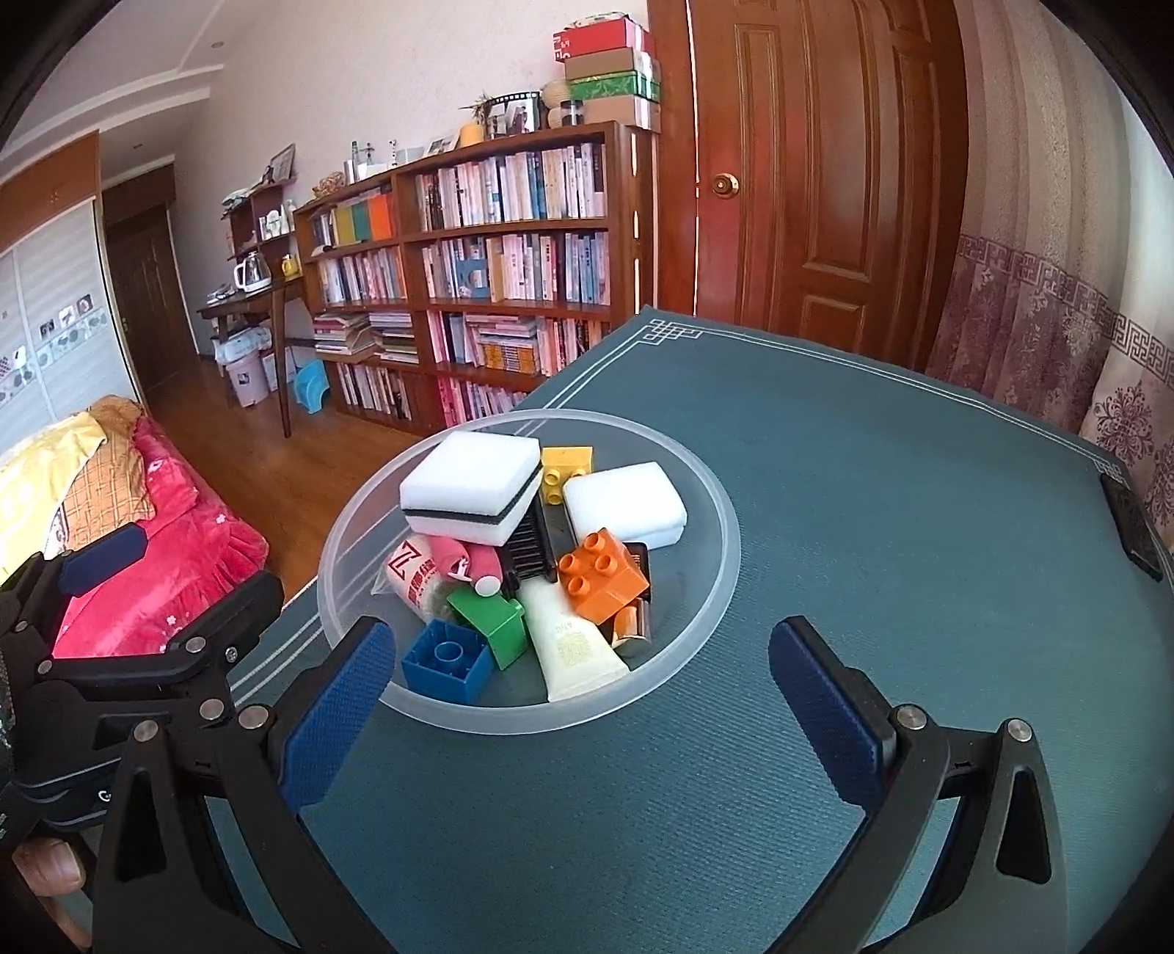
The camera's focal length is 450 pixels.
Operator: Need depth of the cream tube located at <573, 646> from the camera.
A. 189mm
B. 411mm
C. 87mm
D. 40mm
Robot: A.
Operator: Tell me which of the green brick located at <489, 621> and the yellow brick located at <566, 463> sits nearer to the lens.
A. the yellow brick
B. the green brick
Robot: B.
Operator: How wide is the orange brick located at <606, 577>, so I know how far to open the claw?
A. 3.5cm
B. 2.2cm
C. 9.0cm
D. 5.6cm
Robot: A.
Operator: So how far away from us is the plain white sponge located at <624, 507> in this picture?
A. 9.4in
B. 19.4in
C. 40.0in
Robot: A.
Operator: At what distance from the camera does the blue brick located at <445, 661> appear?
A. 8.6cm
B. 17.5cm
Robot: B.
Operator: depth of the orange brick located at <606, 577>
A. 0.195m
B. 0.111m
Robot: A.
